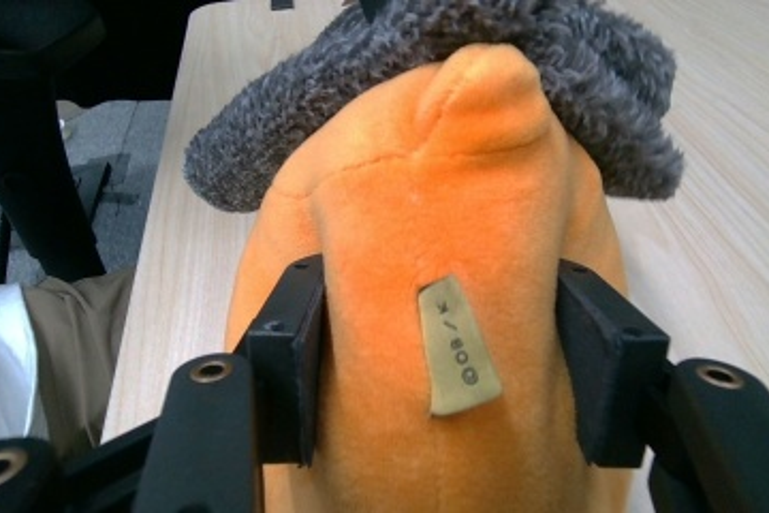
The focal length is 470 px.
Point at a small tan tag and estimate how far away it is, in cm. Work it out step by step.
Position in the image: (462, 370)
Endpoints: (424, 290), (470, 407)
Size in the image = sqrt((470 - 424)^2 + (407 - 290)^2) = 126 px
Real size ≈ 2.0 cm
Depth = focal length * real size / size in the image = 470 * 2.0 / 126 = 7.5 cm
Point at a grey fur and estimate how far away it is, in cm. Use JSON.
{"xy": [603, 60], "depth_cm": 11.5}
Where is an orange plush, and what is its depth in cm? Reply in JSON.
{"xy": [441, 187], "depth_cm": 8.2}
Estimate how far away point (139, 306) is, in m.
0.216
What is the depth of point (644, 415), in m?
0.070
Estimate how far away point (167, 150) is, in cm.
29.4
